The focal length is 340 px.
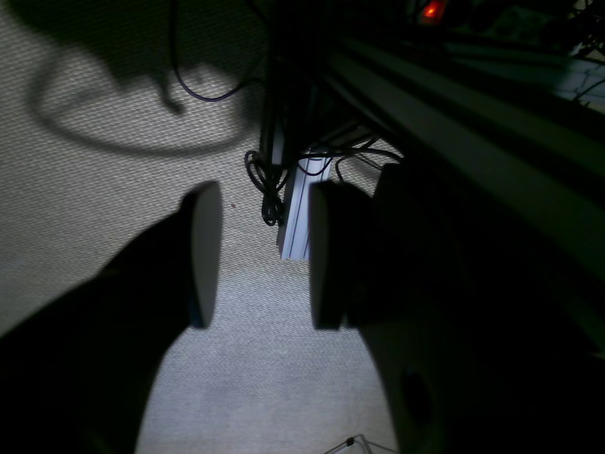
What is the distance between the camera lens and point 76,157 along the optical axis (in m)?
0.53

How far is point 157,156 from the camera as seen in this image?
21.58 inches

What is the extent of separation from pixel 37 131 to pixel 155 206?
8.28 inches

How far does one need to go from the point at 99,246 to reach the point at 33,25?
370mm

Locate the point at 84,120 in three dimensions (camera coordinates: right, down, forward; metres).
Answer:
(-0.339, -0.165, 0.505)

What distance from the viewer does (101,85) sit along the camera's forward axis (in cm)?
48.1

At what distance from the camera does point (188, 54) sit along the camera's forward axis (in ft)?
1.55

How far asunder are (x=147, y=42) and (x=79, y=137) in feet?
0.62

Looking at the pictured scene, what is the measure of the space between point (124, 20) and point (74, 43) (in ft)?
0.27

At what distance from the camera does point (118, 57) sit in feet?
1.52

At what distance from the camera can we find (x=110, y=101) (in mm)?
494

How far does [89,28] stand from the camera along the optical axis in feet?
1.44

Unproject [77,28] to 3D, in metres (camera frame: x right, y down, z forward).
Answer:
(-0.303, -0.268, 0.436)

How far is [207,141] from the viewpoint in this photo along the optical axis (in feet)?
1.78

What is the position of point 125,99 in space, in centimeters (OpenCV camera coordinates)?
(-26.7, -19.2, 49.5)

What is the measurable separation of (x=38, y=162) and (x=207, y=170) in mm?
278

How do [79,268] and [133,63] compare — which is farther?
[79,268]

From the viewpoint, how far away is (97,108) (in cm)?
49.7

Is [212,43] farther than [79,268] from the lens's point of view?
No

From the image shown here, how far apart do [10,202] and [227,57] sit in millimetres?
461
